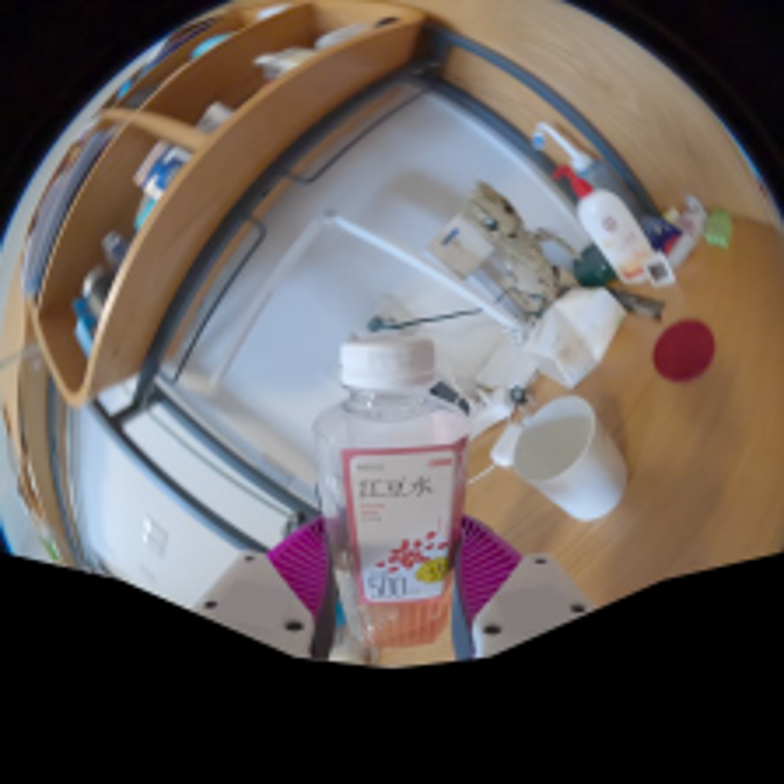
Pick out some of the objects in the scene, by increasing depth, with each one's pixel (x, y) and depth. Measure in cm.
1. white mug: [565, 449], 21.6 cm
2. white tissue box: [579, 327], 31.3 cm
3. green plastic object: [593, 267], 37.7 cm
4. white tissue box: [460, 246], 43.8 cm

